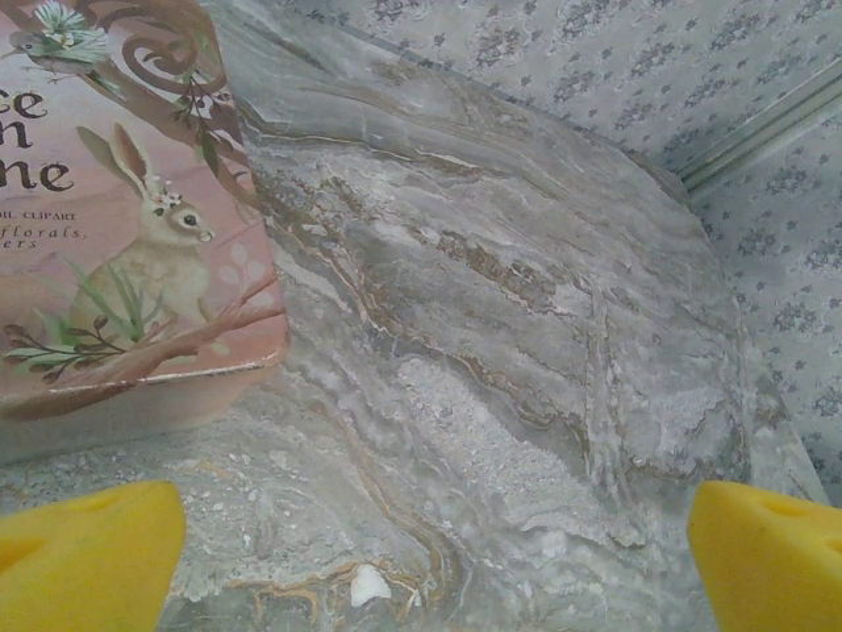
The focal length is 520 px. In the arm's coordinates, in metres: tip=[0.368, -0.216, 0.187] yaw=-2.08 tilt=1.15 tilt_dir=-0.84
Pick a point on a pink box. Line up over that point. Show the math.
Pink box: at (119, 224)
Spot straight below the gripper: (183, 585)
Error right in the picture ≈ -0.066 m
Error up in the picture ≈ 0.092 m
Picture right, in the arm's axes = (cos(yaw), sin(yaw)) = (cos(-2.08), sin(-2.08)) = (-0.487, -0.873)
Picture up, in the arm's axes = (-sin(yaw), cos(yaw)) = (0.873, -0.487)
Move = error right × picture right + error up × picture up = -0.066 × (-0.487, -0.873) + 0.092 × (0.873, -0.487) = (0.112, 0.013) m
Target = tip + move = (0.368, -0.216) + (0.112, 0.013) = (0.480, -0.203) m
Distance to move = √(0.112² + 0.013²) = 0.113 m
Lined up before the move (within 0.02 m)? 0.113 ≥ 0.02, so no
